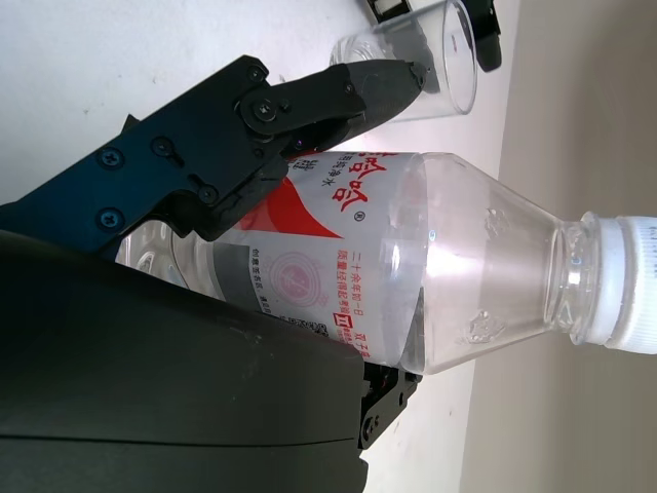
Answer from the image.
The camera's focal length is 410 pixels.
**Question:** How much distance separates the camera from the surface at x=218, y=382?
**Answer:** 2.5in

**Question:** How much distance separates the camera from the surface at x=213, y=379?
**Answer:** 2.4in

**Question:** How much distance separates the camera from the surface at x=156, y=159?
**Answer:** 2.8in

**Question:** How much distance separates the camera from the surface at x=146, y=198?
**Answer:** 2.7in

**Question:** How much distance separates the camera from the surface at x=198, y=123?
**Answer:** 2.9in

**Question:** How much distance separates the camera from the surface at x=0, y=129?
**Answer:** 5.4in

